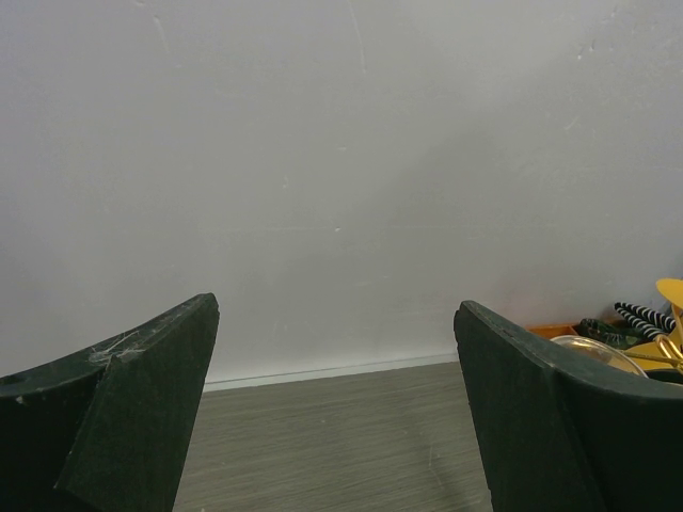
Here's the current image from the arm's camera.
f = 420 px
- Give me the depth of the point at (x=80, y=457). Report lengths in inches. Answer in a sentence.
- Relative to the camera, the point at (x=80, y=457) sits at a depth of 2.8 inches.
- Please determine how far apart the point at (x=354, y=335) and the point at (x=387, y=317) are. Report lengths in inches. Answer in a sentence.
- The point at (x=354, y=335) and the point at (x=387, y=317) sit about 2.2 inches from each other.
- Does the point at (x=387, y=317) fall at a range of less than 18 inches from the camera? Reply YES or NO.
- NO
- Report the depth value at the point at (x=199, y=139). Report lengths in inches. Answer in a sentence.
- In this image, the depth of the point at (x=199, y=139) is roughly 16.0 inches.
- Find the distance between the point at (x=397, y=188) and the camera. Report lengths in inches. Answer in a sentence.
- The point at (x=397, y=188) lies at roughly 19.6 inches from the camera.
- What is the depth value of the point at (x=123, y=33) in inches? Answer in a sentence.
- From the viewpoint of this photo, the point at (x=123, y=33) is 13.5 inches away.
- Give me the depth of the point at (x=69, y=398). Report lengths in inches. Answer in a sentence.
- In this image, the depth of the point at (x=69, y=398) is roughly 2.7 inches.
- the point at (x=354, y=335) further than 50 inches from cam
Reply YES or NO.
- NO
